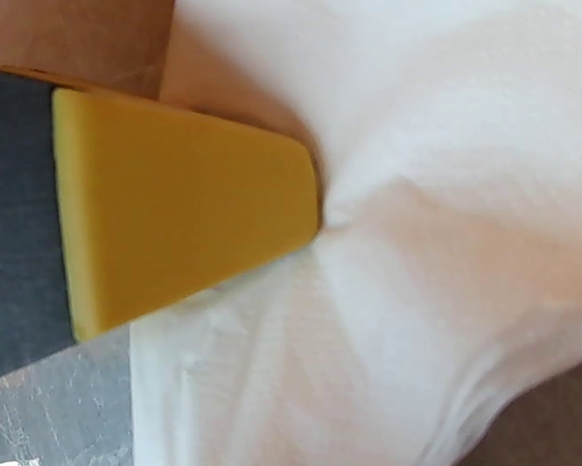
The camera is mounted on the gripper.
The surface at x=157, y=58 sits 16cm from the camera.
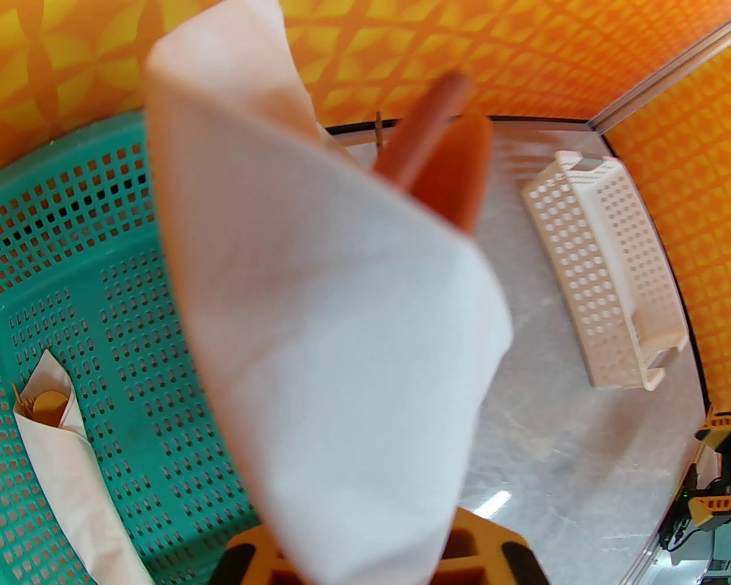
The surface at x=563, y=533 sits 34cm from the camera.
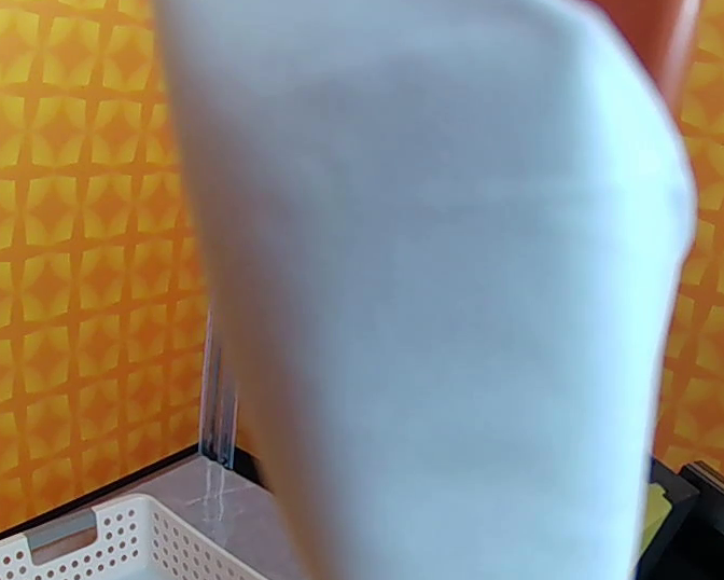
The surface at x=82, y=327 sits 73cm from the camera.
